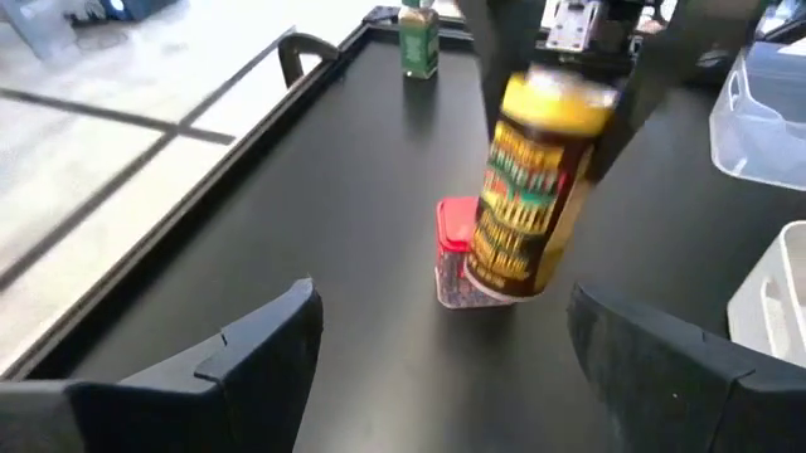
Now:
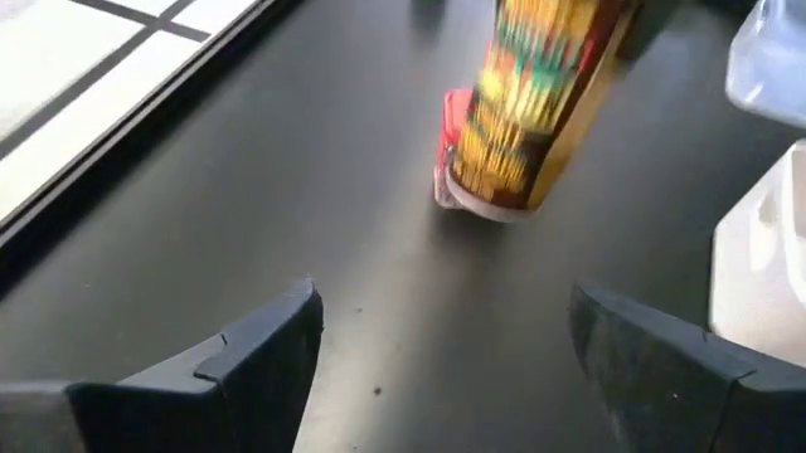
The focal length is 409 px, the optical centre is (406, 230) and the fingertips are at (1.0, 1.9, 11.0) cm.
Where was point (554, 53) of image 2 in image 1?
[536, 182]
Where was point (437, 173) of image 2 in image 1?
[439, 276]
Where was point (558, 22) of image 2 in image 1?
[536, 159]
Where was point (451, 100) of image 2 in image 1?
[443, 209]
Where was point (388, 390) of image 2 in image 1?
out of view
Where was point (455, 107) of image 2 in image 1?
[449, 217]
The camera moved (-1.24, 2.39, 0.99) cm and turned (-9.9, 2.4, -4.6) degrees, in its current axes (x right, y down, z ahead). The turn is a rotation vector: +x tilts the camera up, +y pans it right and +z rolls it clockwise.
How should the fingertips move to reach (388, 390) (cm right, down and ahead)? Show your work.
Same point in image 1: out of view, so can't triangulate
Estimated depth ≈ 26.3 cm
Right of the camera = (x - centre x) * depth / focal length = (388 - 406) * 26.3 / 409 = -1.2 cm
Down from the camera = (y - centre y) * depth / focal length = (390 - 230) * 26.3 / 409 = 10.3 cm
Offset = (right, down, depth) - fingertips = (-1.2, 10.3, 26.3) - (1.0, 1.9, 11.0) = (-2.2, 8.4, 15.3) cm
Would the fingertips close on that exact spot? no
